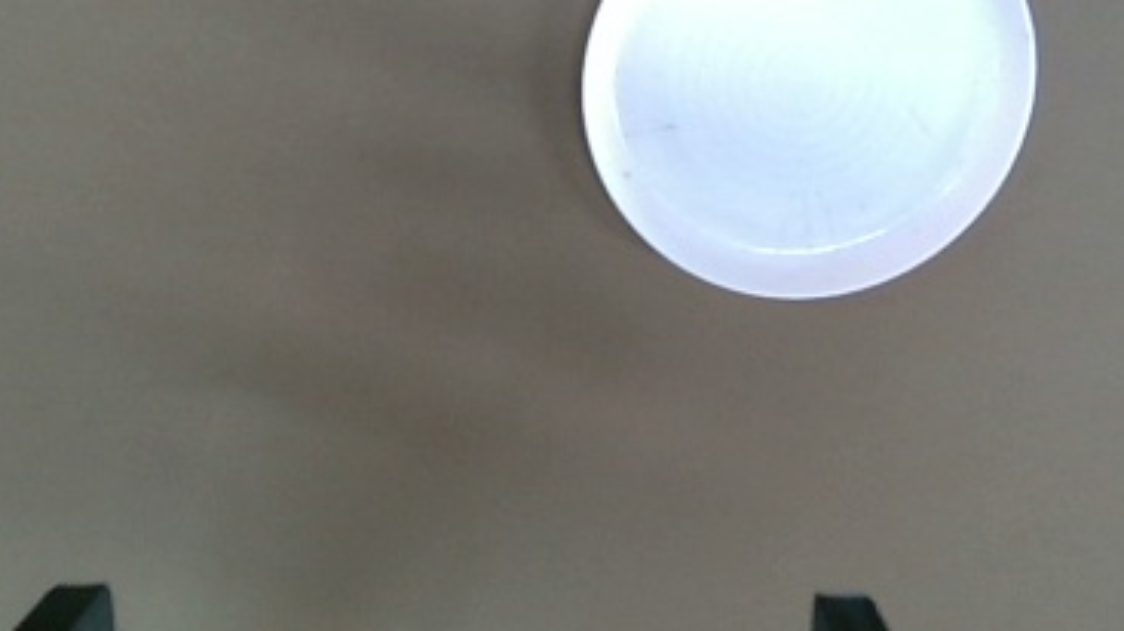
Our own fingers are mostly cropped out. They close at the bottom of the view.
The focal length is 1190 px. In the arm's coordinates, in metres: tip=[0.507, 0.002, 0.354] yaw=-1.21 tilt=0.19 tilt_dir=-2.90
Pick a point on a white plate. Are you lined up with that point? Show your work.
White plate: at (813, 47)
Spot straight below the gripper: (536, 81)
Offset right in the image ≈ 0.114 m
Offset up in the image ≈ 0.015 m
Image right, in the arm's axes = (cos(yaw), sin(yaw)) = (cos(-1.21), sin(-1.21)) = (0.353, -0.936)
Image up, in the arm's axes = (-sin(yaw), cos(yaw)) = (0.936, 0.353)
Move = offset right × image right + offset up × image up = 0.114 × (0.353, -0.936) + 0.015 × (0.936, 0.353) = (0.054, -0.101) m
New position = tip + move = (0.507, 0.002) + (0.054, -0.101) = (0.561, -0.099) m
Length of the move = √(0.054² + (-0.101)²) = 0.115 m
Lined up (within 0.02 m)? 0.115 ≥ 0.02, so no
